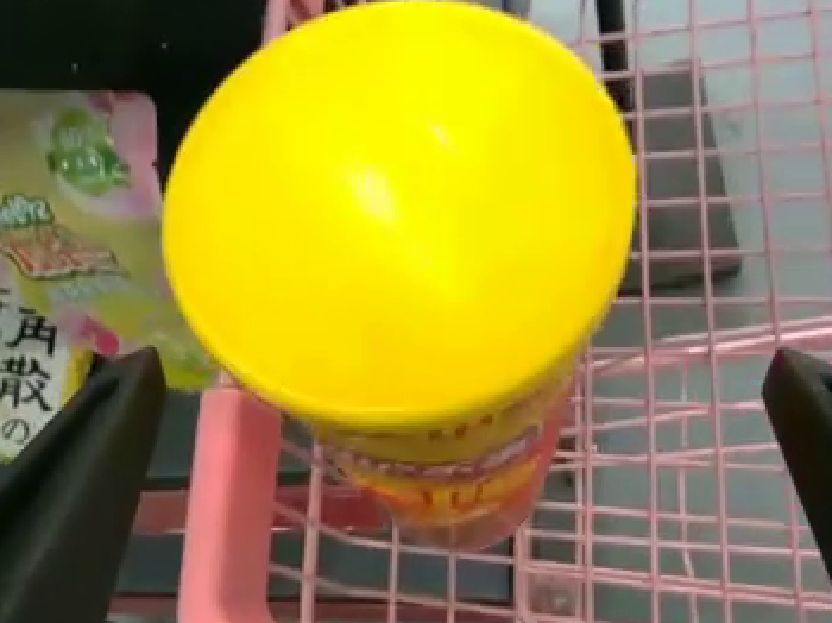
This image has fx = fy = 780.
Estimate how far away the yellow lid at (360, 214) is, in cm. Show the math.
Real size: about 6.8 cm
Edge pixels: (165, 214), (633, 214)
Size in the image = 633 - 165 = 468 px
Distance from the camera = focal length * real size / size in the image = 780 * 6.8 / 468 = 11.3 cm
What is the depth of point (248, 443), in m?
0.217
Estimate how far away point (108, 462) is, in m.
0.100
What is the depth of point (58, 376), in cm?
49.3
